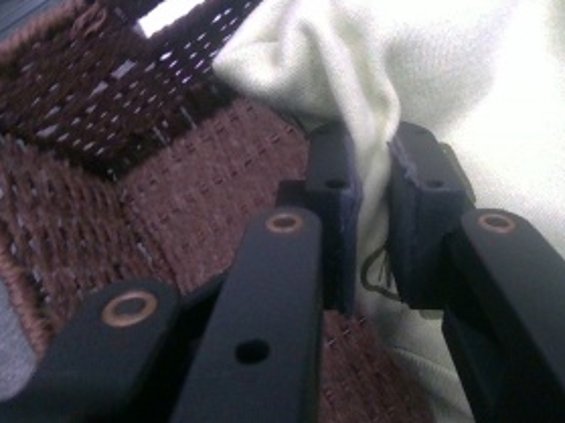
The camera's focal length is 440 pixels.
The estimated depth of point [252, 152] from the camera is 29 cm.
Point [37, 205] sits 22 cm from the camera.
The vector from point [252, 152] to point [173, 221] has a length of 7 cm.
Between point [39, 296] and point [5, 128], the distance is 9 cm.
Depth comparison of point [173, 221] and point [5, 128]: the farther is point [173, 221].
Looking through the camera, point [529, 260] is about 7 cm away.
